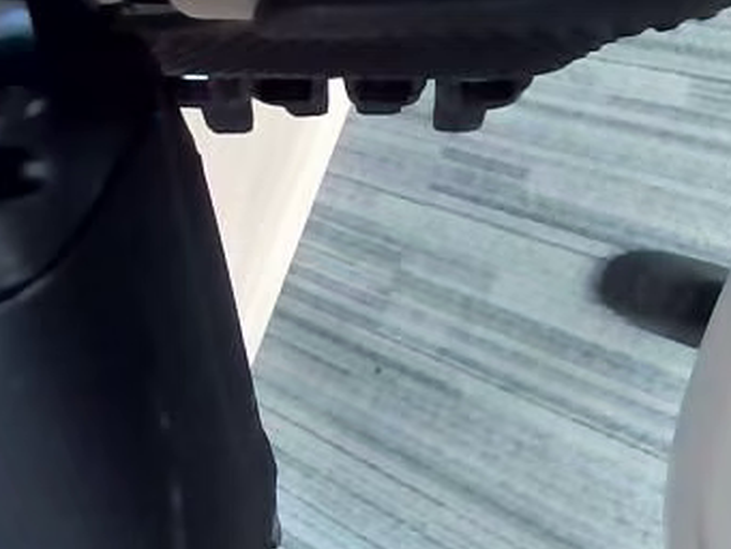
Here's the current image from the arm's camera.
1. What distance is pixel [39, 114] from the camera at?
Its depth is about 4.3 cm.
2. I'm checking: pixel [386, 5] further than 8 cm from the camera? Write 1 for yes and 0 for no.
0
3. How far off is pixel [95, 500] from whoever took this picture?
It's roughly 4.9 cm from the lens.
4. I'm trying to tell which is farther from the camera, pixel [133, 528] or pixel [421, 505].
Pixel [421, 505], it's more distant.
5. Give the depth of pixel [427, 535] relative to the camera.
Around 63.6 cm.
